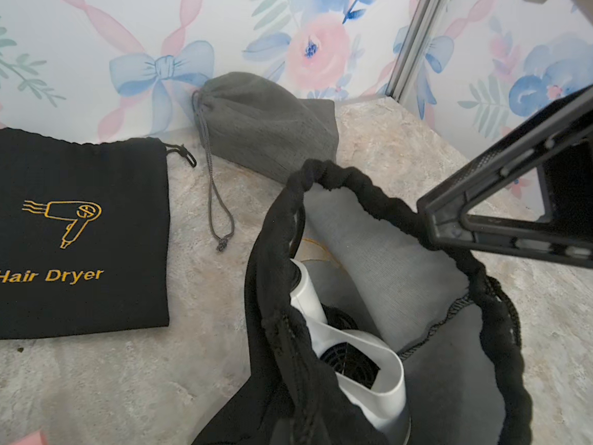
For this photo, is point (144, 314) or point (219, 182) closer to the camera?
point (144, 314)
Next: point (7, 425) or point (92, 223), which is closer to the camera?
point (7, 425)
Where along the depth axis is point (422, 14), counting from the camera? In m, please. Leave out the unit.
0.680
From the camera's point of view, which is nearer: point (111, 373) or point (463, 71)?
point (111, 373)
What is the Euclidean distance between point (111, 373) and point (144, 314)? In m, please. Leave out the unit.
0.051
